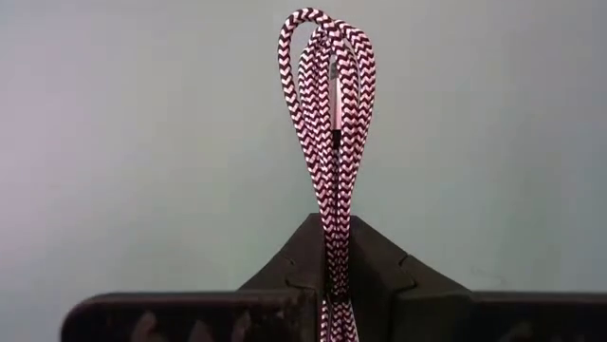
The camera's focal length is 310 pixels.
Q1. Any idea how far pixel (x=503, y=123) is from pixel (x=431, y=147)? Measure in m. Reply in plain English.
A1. It's about 0.050 meters.

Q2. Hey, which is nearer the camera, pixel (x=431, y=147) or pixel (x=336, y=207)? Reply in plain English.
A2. The closer one is pixel (x=336, y=207).

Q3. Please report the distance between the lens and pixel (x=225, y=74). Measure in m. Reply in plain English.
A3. 0.205 meters, roughly.

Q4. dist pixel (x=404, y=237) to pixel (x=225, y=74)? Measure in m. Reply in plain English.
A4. About 0.162 meters, straight-line.

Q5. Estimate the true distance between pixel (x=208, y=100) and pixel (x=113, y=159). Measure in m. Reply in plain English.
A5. About 0.076 meters, straight-line.

